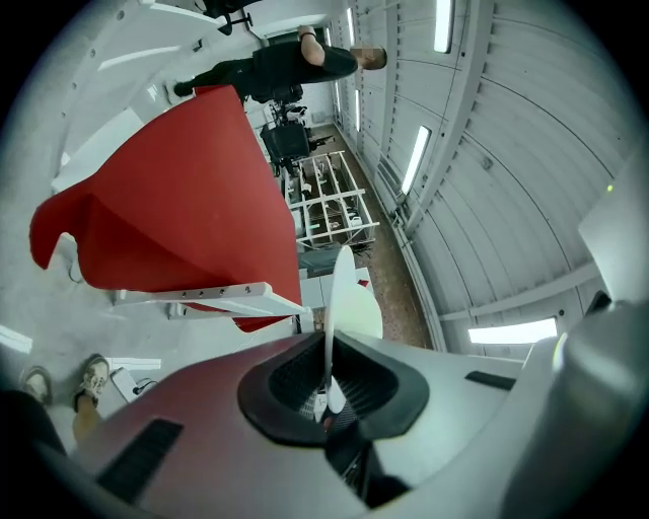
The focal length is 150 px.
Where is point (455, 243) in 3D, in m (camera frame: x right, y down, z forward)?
(1.787, -0.182, 1.705)

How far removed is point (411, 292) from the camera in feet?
8.241

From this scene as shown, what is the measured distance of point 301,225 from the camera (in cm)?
289.8

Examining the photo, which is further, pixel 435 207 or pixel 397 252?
pixel 397 252

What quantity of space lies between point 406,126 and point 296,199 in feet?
8.381

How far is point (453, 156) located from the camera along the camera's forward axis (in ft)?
4.412

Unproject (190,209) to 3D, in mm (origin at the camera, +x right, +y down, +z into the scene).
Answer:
(-204, -73, 185)

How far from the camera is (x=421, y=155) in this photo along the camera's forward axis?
1607mm

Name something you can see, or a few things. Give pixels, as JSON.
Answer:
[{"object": "plate", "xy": [342, 295]}]

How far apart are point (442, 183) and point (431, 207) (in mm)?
420

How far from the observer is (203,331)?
823mm

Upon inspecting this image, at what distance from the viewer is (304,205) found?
302.5cm

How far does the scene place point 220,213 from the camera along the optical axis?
260 millimetres

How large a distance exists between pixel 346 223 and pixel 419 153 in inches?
64.83

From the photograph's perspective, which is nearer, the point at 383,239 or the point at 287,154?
the point at 287,154

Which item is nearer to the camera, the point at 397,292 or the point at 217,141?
the point at 217,141

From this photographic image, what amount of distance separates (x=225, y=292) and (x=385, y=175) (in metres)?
3.481

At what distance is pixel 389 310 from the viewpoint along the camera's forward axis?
2.428 meters
